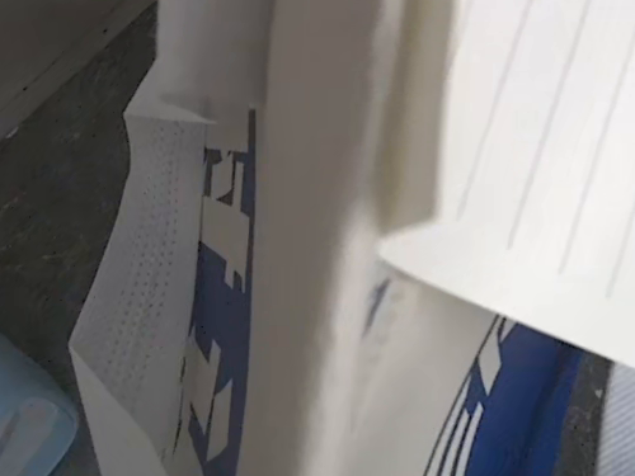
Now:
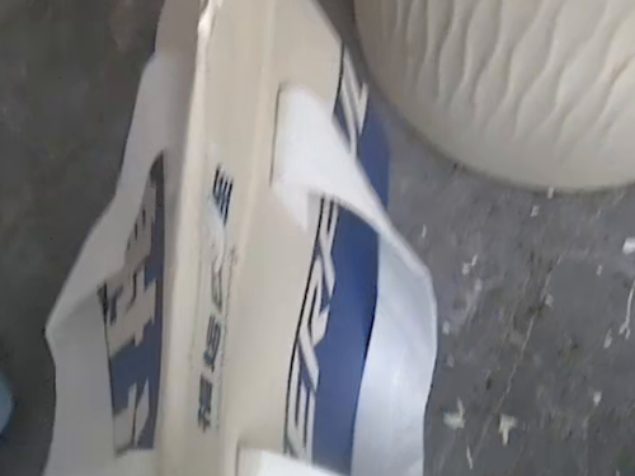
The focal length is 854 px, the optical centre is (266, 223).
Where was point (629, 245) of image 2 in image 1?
hidden
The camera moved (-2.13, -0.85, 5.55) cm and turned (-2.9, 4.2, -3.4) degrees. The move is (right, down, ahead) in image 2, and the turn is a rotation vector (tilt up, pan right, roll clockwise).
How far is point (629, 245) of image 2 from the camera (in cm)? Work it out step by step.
In image 1: hidden, so can't triangulate
Depth by eye ~ 43.5 cm
